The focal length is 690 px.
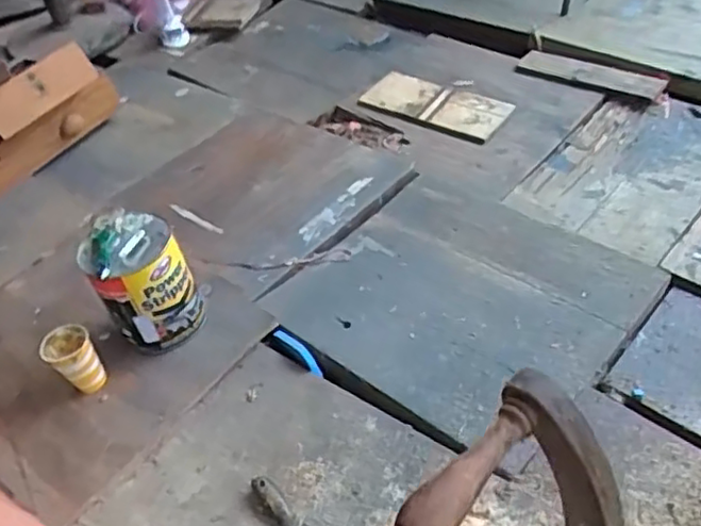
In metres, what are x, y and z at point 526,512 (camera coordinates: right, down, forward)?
(0.259, 0.368, 1.014)

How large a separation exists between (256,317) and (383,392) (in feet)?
1.02

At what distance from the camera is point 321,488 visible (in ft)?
3.55

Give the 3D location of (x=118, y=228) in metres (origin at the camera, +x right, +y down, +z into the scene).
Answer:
(-0.412, -0.061, 1.251)

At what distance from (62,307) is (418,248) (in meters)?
0.74

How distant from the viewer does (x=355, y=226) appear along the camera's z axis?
5.092 ft

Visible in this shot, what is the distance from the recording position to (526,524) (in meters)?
1.00

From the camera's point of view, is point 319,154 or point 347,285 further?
point 319,154

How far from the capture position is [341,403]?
1194 mm

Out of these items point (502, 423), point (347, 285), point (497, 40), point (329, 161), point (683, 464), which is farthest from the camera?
point (497, 40)

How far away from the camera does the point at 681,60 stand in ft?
6.23

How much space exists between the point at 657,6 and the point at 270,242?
152.7cm

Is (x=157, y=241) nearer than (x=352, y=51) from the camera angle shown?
Yes

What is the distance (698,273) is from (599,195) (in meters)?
0.31

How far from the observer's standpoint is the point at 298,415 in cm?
118.6

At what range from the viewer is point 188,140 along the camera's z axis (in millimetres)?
1954

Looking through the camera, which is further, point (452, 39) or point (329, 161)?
point (452, 39)

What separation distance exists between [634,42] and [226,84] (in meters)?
1.27

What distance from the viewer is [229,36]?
234.2cm

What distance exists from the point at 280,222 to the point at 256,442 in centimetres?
59.4

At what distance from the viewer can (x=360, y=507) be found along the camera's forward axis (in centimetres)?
105.9

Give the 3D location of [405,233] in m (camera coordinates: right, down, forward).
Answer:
(0.121, -0.064, 1.514)

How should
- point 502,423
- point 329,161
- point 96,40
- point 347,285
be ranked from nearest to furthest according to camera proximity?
point 502,423, point 347,285, point 329,161, point 96,40
